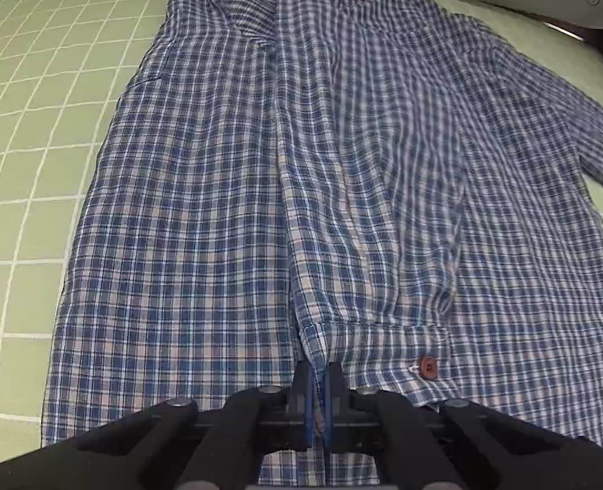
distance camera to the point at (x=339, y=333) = 0.185 m.
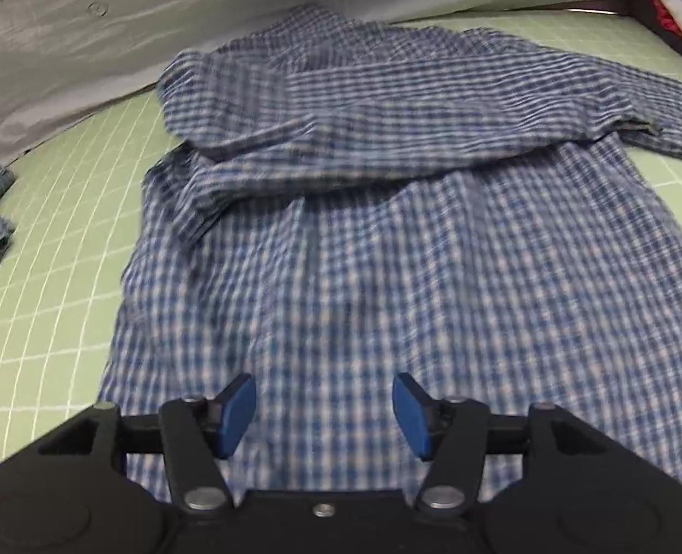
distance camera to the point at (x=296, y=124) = 0.292 m.
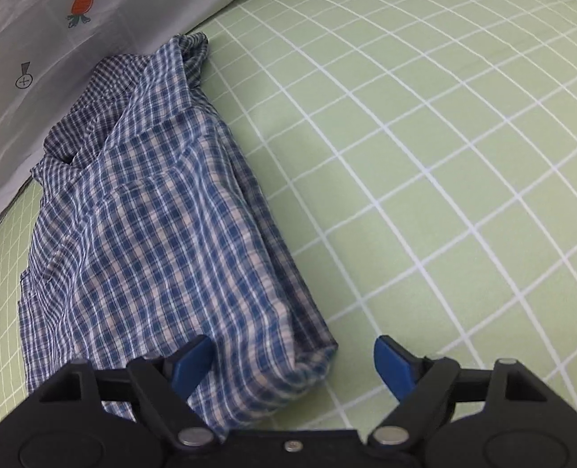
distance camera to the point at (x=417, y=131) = 0.204 m.
